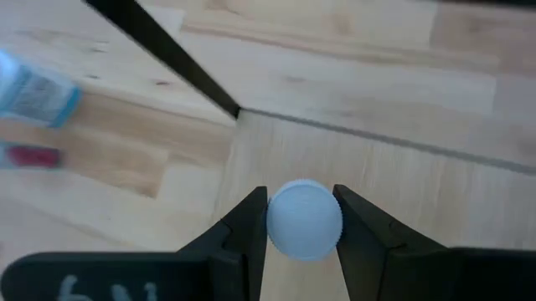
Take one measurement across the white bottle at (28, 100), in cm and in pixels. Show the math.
Real span ≈ 4.6 cm
Endpoints: (20, 119), (42, 69)
Apparent span = √((42 − 20)² + (119 − 69)²) = 55 px
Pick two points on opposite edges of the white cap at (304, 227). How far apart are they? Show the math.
Real span ≈ 2.7 cm
Endpoints: (304, 180), (304, 260)
Apparent span = 260 − 180 = 80 px
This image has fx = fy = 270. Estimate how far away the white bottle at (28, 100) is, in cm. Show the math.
Depth = focal length × real span ÷ apparent span = 270 × 4.6 ÷ 55 = 22.6 cm
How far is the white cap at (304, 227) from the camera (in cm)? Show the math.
Depth = focal length × real span ÷ apparent span = 270 × 2.7 ÷ 80 = 9.1 cm
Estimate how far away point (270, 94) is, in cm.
22.5
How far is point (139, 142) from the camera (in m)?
0.246
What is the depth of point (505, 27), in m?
0.194
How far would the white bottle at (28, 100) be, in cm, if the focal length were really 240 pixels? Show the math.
Depth = focal length × real span ÷ apparent span = 240 × 4.6 ÷ 55 = 20.1 cm
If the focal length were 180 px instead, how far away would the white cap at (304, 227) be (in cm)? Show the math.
Depth = focal length × real span ÷ apparent span = 180 × 2.7 ÷ 80 = 6.1 cm
